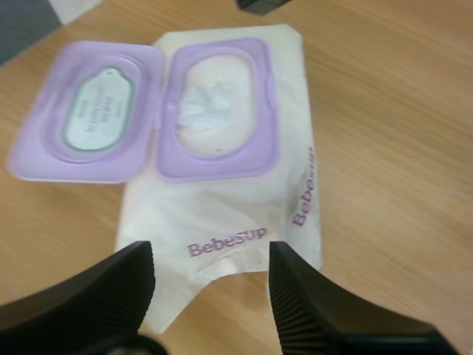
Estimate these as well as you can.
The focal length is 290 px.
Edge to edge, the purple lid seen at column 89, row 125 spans 7.4 cm.
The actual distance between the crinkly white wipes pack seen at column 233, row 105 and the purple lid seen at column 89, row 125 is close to 8.5 cm.
